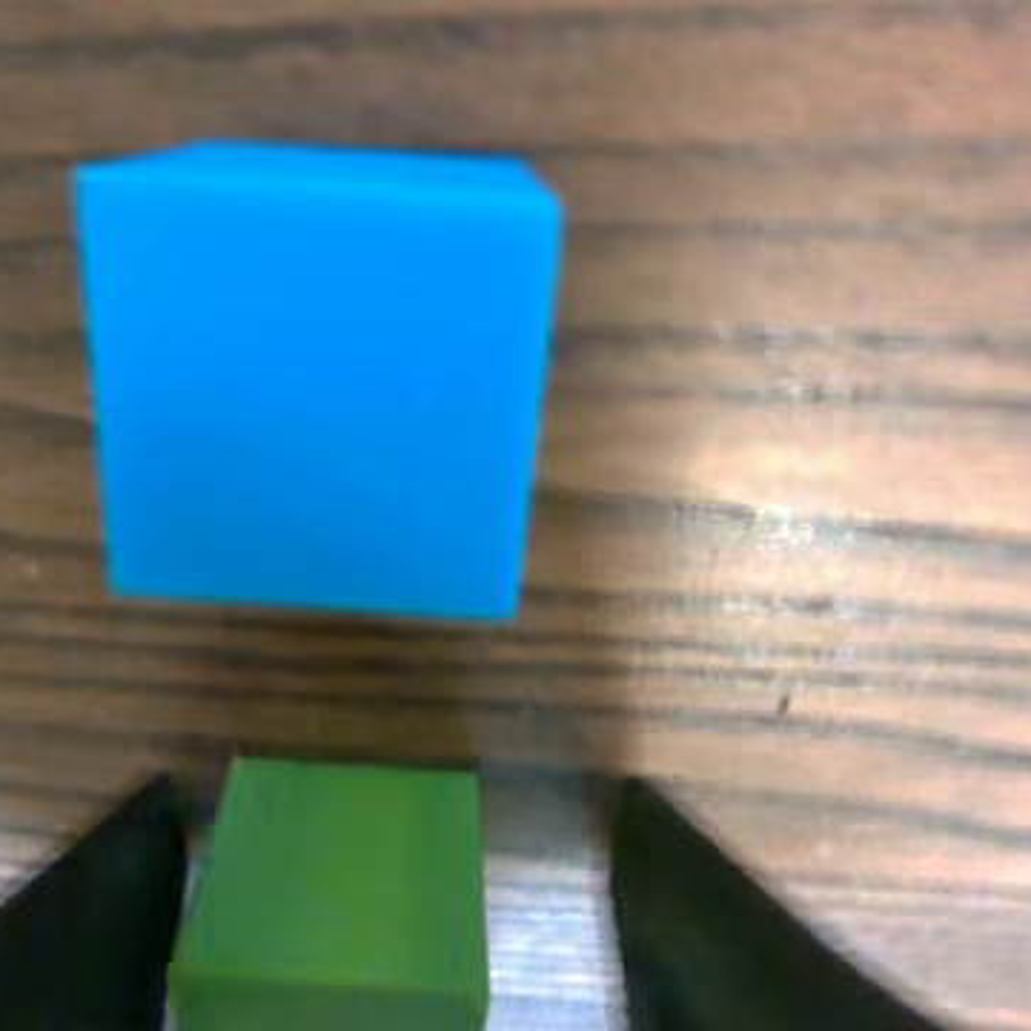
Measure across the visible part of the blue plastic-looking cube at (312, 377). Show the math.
Actual size ~ 2.7 cm
Endpoints: (92, 364), (541, 392)
Size in the image = sqrt((541 - 92)**2 + (392 - 364)**2) = 450 px
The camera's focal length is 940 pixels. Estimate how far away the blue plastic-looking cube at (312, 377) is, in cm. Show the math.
Distance = focal length * actual size / size in the image = 940 * 2.7 / 450 = 5.6 cm
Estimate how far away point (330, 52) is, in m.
0.073
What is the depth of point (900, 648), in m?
0.091
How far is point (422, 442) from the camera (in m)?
0.057
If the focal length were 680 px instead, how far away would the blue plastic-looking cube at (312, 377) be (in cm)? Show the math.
Distance = focal length * actual size / size in the image = 680 * 2.7 / 450 = 4.1 cm
